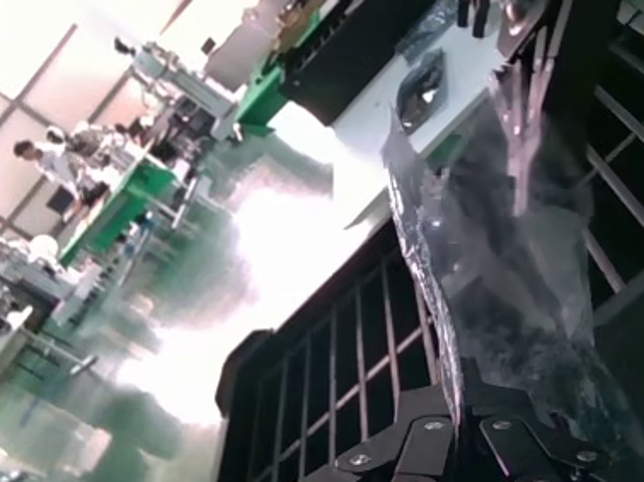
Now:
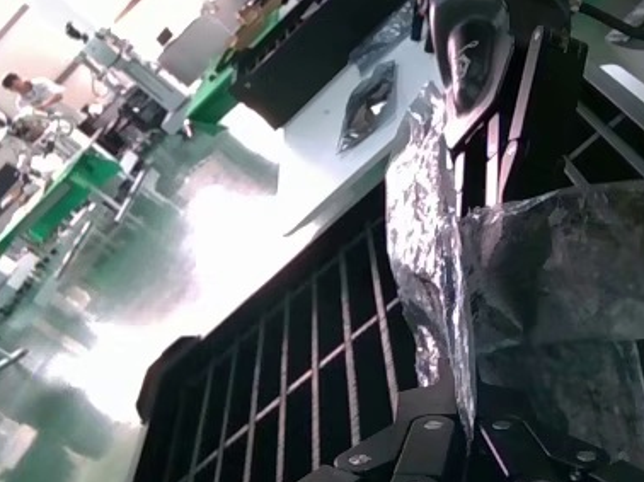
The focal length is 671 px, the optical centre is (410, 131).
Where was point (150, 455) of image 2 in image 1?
[233, 447]
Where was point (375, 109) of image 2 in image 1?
[427, 97]
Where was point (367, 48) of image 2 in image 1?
[413, 38]
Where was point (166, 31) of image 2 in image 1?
[209, 40]
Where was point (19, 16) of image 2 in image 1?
[69, 35]
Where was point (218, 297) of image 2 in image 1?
[278, 297]
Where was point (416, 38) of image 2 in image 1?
[463, 24]
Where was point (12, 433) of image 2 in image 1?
[89, 437]
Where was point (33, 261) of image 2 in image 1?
[97, 271]
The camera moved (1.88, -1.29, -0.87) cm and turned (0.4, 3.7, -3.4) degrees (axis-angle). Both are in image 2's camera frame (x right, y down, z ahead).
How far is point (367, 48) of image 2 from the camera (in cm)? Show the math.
Same point in image 1: (413, 38)
Lens distortion: small
Corrected for the turn = (413, 38) rotated by (-0.4, -3.7, 3.4) degrees = (375, 42)
Shift in x = 375 - 367 = 8 px, too small to triangulate
Estimated depth ≈ 153.2 cm
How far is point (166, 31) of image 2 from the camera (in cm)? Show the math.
Same point in image 1: (209, 40)
Lens distortion: small
Corrected for the turn = (209, 40) rotated by (-0.4, -3.7, 3.4) degrees = (167, 30)
Shift in x = 167 - 166 = 1 px, too small to triangulate
Estimated depth ≈ 704.9 cm
